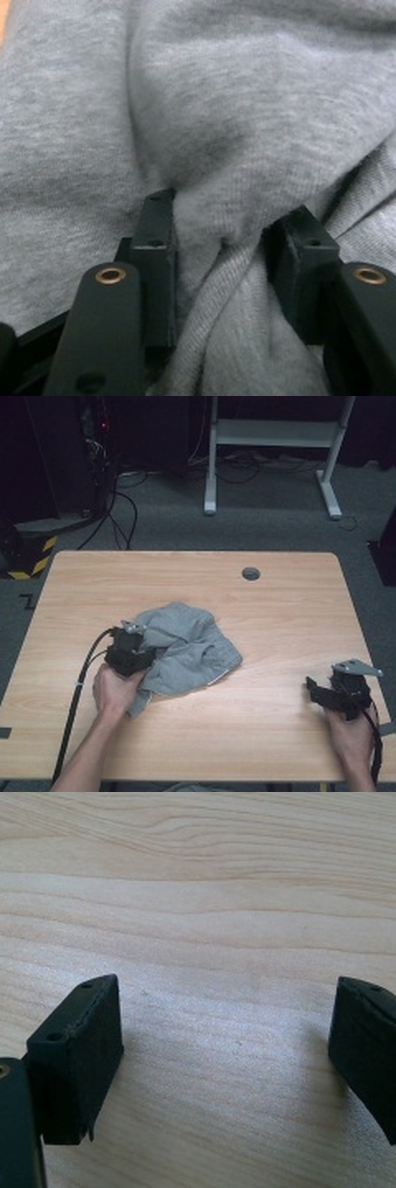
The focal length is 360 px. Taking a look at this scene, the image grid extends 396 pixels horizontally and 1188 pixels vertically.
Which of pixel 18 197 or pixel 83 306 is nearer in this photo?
pixel 83 306

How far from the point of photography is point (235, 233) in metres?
0.085

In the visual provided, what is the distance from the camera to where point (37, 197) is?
0.289 ft

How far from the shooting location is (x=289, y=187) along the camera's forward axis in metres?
0.083

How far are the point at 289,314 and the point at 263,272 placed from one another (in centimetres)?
1.2

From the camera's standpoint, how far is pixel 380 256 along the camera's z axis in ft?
0.314

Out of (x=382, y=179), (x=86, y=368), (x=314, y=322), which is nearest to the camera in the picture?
(x=86, y=368)

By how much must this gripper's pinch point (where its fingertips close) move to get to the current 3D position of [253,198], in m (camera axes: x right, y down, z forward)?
(0.007, -0.006, -0.029)

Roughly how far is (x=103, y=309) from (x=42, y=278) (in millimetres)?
35

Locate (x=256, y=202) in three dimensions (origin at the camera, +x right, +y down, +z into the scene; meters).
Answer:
(0.013, 0.001, 0.084)

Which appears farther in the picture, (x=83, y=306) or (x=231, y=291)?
(x=231, y=291)

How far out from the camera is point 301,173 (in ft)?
0.271

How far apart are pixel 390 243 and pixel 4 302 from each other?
0.325 feet

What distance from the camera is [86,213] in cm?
9.2

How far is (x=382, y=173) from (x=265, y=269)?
0.042 m

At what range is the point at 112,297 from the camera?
0.063m

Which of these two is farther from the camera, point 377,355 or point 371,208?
point 371,208

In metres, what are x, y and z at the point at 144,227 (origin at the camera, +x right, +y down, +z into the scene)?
(-0.012, 0.007, 0.081)

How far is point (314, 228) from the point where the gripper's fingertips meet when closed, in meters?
0.036

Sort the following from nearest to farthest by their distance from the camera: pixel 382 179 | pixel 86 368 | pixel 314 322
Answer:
pixel 86 368 → pixel 314 322 → pixel 382 179

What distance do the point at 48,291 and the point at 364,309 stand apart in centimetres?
6.9

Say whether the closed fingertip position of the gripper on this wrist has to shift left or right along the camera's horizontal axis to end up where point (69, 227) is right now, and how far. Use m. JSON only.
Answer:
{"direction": "left", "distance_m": 0.038}

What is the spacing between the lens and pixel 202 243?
8.6 centimetres

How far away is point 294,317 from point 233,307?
13mm

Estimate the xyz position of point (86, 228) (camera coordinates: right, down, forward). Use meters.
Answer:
(-0.029, 0.008, 0.092)

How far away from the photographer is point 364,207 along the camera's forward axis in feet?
0.325
